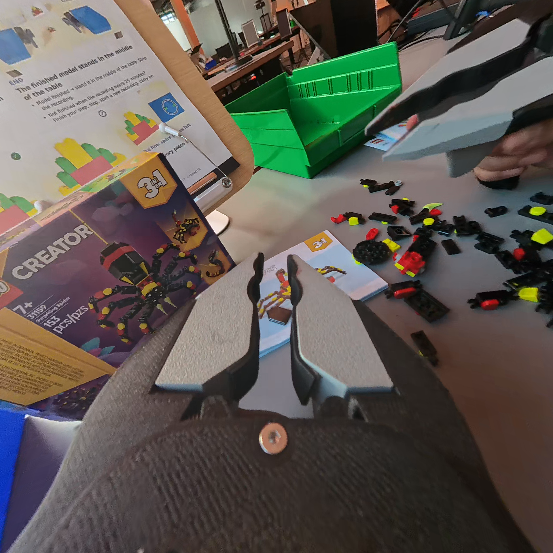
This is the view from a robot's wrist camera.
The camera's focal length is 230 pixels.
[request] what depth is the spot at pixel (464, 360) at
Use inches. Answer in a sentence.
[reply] From the lens, the spot at pixel (464, 360) is about 5.6in away.
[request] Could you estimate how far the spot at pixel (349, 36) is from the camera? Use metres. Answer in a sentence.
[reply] From where the picture was taken, the spot at pixel (349, 36) is about 0.639m away.
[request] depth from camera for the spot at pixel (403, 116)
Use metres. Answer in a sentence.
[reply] Looking through the camera, the spot at pixel (403, 116) is about 0.167m away.
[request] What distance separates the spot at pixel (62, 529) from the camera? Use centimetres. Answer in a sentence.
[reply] Looking through the camera, the spot at pixel (62, 529) is about 3.9cm away.
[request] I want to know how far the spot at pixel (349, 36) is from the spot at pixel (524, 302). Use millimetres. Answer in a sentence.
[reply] The Euclidean distance from the spot at pixel (349, 36) to the spot at pixel (524, 302) measures 835mm.
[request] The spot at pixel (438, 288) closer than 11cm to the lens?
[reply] No
